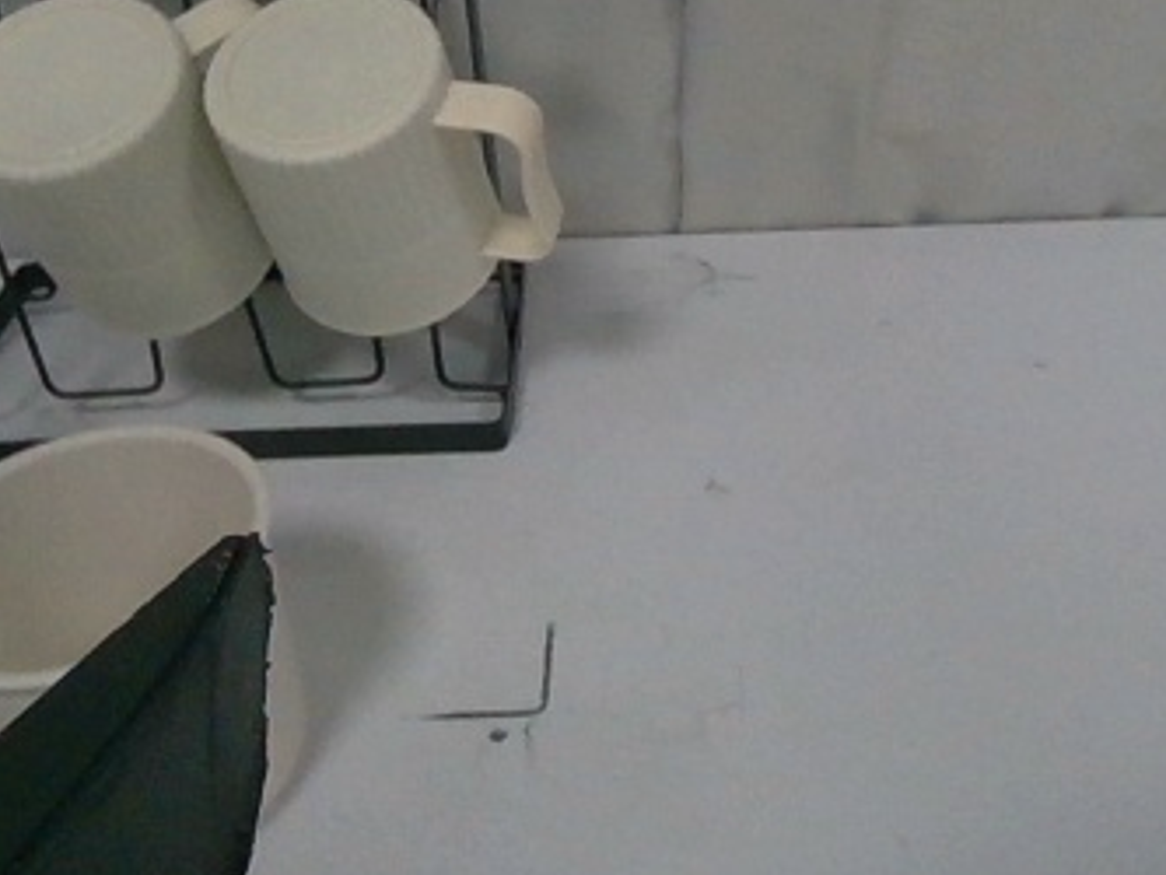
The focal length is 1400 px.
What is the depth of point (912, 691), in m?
0.414
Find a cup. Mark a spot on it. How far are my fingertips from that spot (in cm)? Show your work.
Where the fingertips would meet: at (780, 543), depth ≈ 10.0 cm
Cup: at (344, 124), depth ≈ 41.4 cm
Forward = object depth - fingertip depth = 41.4 - 10.0 = 31.4 cm
Right of the fingertips ≈ -10.5 cm
Down from the fingertips ≈ -5.4 cm
Total distance = √(forward² + right² + down²) = √(31.4² + (-10.5)² + (-5.4)²) = 33.5 cm
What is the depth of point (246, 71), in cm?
42.6
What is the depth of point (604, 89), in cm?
58.1
